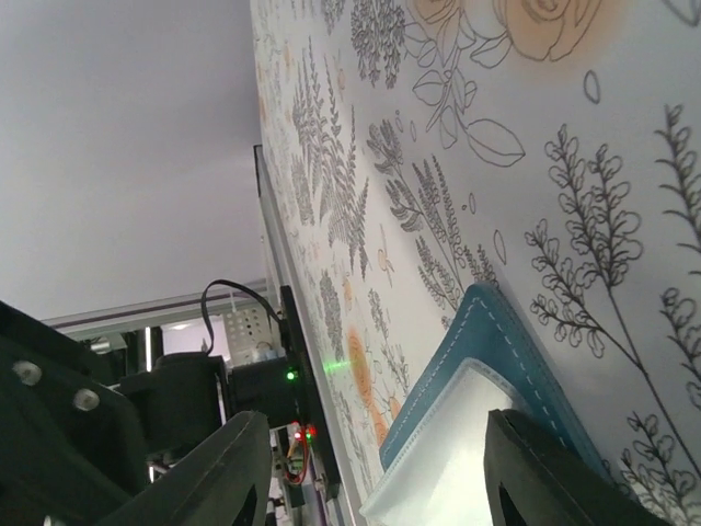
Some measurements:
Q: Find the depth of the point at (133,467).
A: approximately 13.2 cm
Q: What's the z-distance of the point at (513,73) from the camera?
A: approximately 8.0 cm
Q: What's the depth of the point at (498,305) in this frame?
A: approximately 9.6 cm
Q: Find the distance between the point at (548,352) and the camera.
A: approximately 8.4 cm
